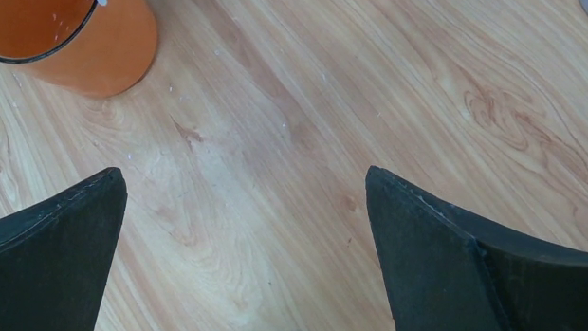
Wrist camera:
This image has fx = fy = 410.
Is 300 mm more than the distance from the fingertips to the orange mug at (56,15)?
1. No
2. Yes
2
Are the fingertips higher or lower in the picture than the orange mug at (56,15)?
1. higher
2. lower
2
